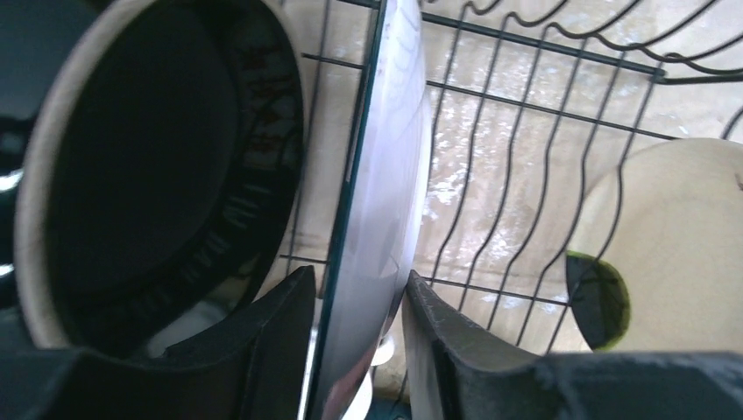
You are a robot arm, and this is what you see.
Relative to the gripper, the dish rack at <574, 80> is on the right.
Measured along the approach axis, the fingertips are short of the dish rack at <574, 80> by 15.7 cm.
